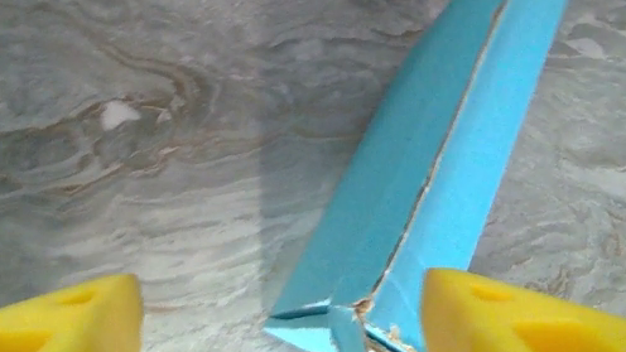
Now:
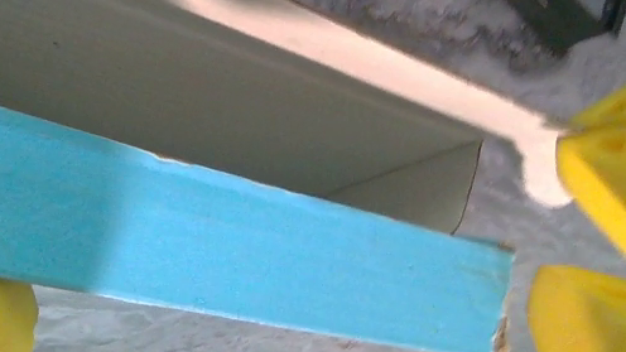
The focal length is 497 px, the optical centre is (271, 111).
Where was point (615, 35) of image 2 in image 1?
out of view
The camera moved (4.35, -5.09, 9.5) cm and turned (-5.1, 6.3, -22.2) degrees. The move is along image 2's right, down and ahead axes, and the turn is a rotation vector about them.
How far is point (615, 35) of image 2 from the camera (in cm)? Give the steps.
In image 1: out of view, so can't triangulate
Depth ≈ 33.4 cm
